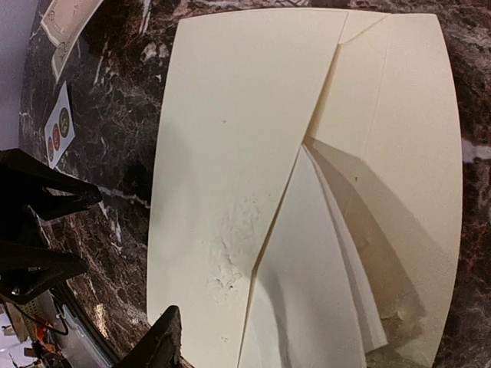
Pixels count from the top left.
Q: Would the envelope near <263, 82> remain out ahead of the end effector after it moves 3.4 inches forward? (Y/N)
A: N
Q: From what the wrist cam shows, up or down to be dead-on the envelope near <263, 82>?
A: up
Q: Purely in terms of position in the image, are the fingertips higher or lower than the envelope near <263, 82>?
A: lower
